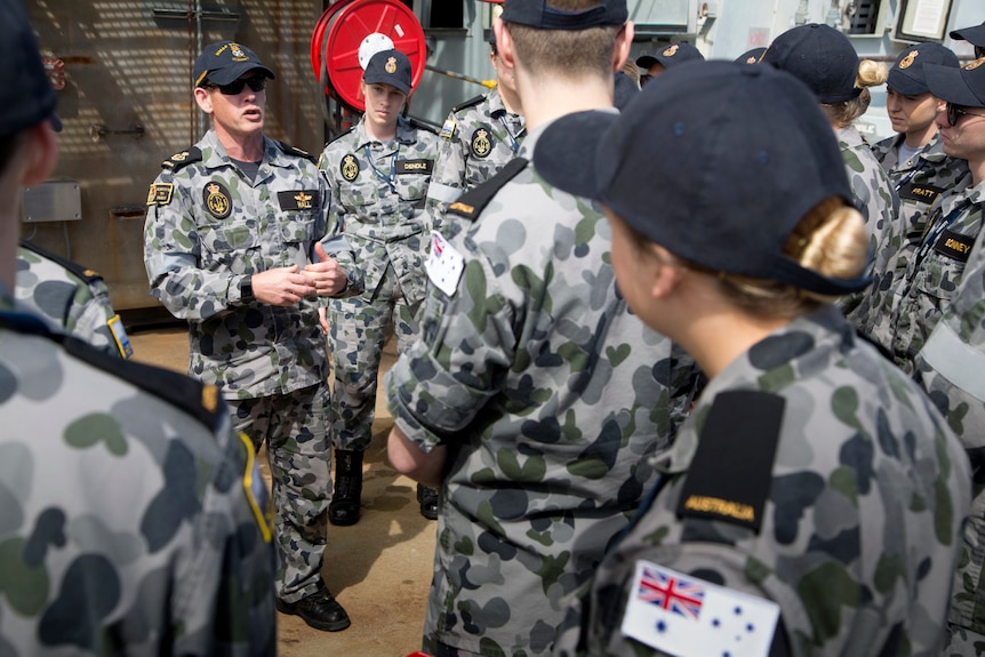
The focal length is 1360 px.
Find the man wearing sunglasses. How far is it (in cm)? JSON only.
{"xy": [254, 302], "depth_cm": 395.2}
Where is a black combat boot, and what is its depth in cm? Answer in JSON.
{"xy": [346, 488], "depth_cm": 485.7}
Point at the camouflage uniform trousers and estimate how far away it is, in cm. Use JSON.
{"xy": [293, 480], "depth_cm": 410.1}
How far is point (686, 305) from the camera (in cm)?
237.8
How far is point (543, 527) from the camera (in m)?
2.873
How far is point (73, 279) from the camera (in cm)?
292.4
